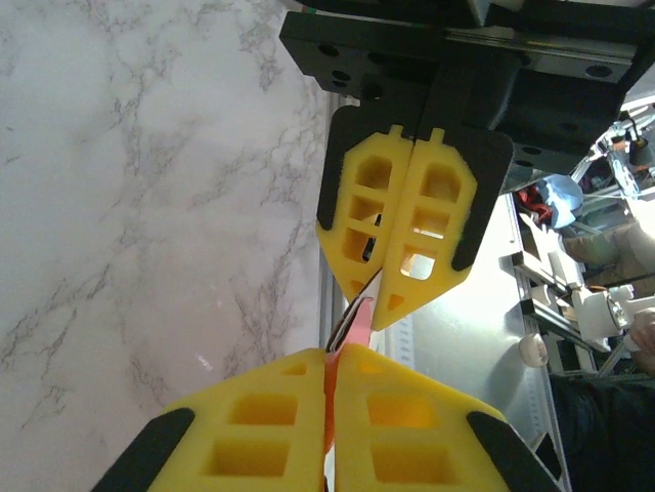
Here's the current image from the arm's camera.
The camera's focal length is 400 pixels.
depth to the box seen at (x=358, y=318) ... 109mm
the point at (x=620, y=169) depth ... 2862mm
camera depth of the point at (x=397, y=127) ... 114mm
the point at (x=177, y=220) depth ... 348mm
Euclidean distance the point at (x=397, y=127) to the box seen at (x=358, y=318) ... 55mm
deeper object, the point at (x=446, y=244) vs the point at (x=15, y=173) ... The point at (x=15, y=173)
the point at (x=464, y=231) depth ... 113mm
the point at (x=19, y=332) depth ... 248mm
